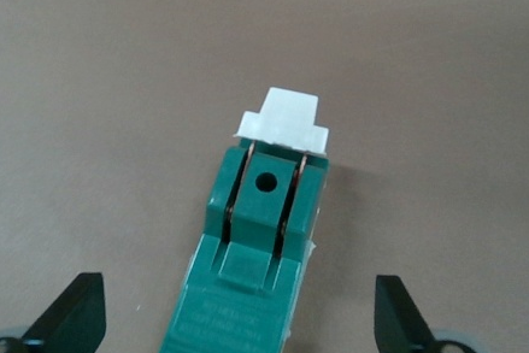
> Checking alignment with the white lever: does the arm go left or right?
For the white lever, it's right.
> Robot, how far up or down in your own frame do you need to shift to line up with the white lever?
You need 6.1 cm up.
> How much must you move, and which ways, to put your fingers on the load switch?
Approximately 0.2 cm right, 0.8 cm down and 1.7 cm forward.
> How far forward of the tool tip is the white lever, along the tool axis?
The white lever: 4.3 cm.
